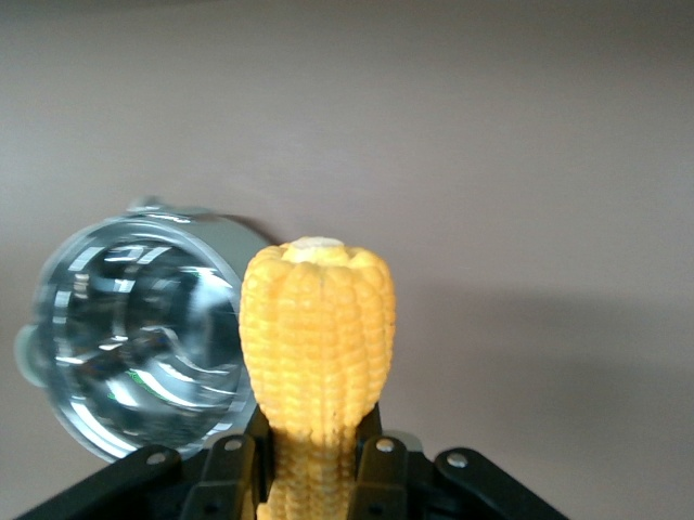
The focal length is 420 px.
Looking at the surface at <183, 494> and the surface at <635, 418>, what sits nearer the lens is the surface at <183, 494>.
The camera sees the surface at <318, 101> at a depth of 17.9 in.
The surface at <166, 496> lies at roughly 4.1 in from the camera.
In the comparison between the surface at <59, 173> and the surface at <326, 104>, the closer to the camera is the surface at <326, 104>.
